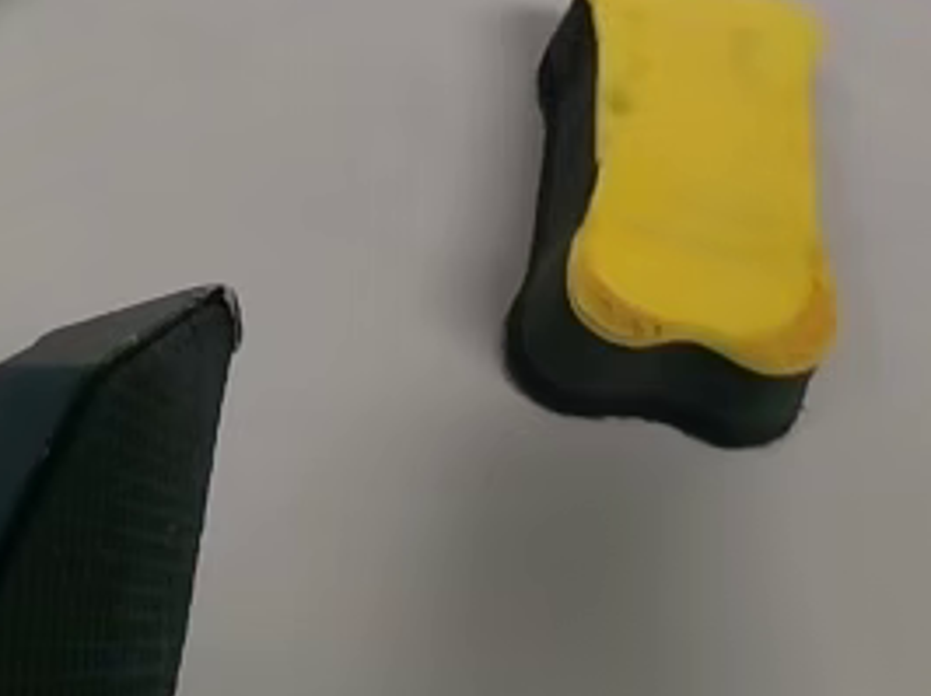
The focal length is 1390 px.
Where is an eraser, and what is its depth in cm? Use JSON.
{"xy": [684, 204], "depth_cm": 14.6}
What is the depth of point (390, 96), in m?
0.180
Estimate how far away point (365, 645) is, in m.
0.126
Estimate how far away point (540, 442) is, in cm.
15.0
